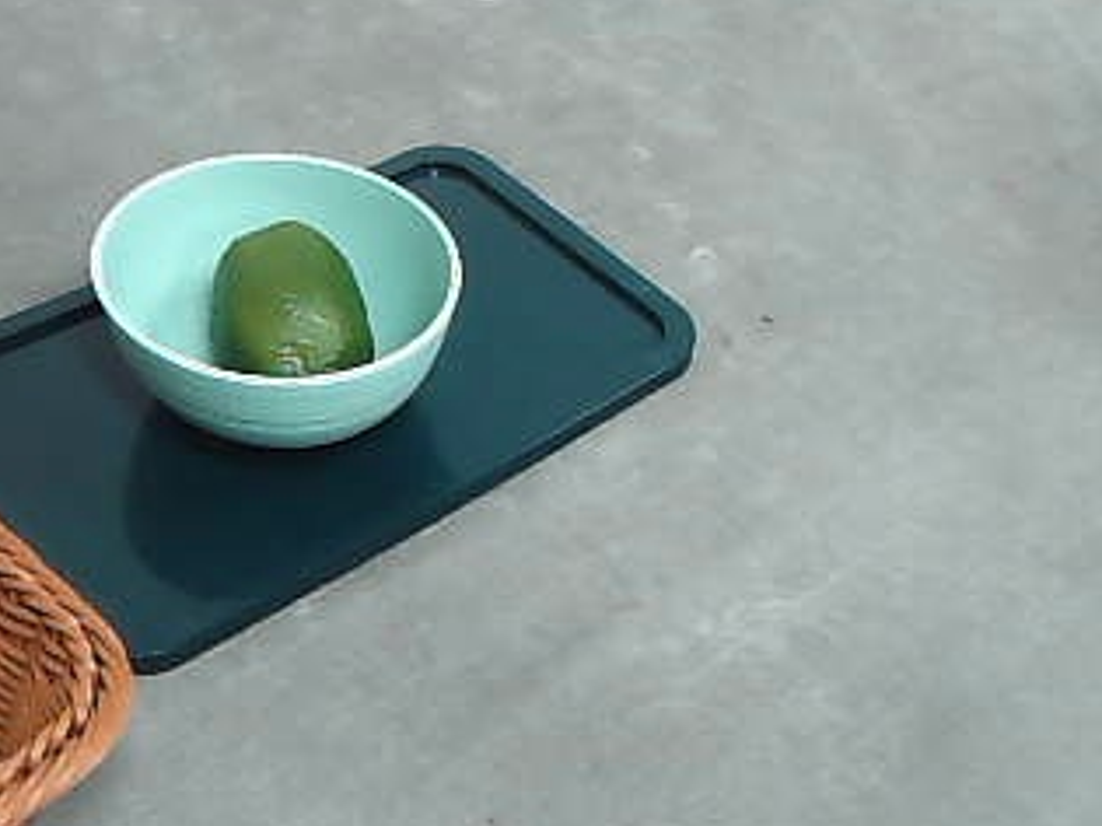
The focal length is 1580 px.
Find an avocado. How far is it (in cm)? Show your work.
Position in the image: (292, 306)
Opposite edges: (215, 299), (362, 299)
Size in pixels = 362 - 215 = 147 px
Actual size ~ 5.0 cm
Depth = focal length * actual size / size in pixels = 1580 * 5.0 / 147 = 53.7 cm
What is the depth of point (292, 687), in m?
0.49
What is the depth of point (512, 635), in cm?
51.8
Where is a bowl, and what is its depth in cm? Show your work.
Position in the image: (159, 243)
Opposite edges: (103, 301), (456, 301)
Size in pixels = 456 - 103 = 353 px
Actual size ~ 11.7 cm
Depth = focal length * actual size / size in pixels = 1580 * 11.7 / 353 = 52.4 cm
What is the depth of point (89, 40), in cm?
71.3
